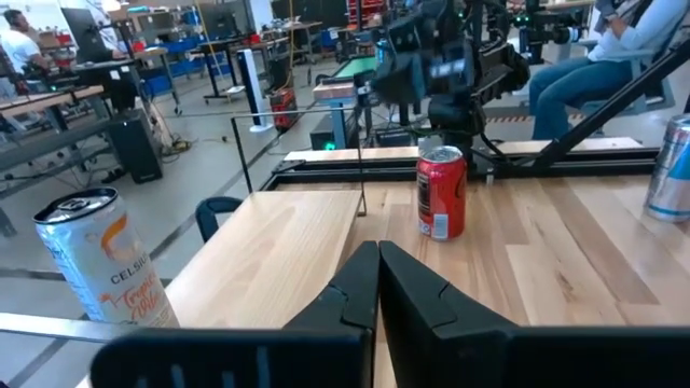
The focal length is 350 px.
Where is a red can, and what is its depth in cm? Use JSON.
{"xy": [442, 165], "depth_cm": 44.2}
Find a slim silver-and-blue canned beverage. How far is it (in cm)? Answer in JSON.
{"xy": [87, 233], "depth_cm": 24.0}
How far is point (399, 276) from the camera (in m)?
0.080
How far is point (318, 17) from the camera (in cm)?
461.8
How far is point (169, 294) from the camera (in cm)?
39.2
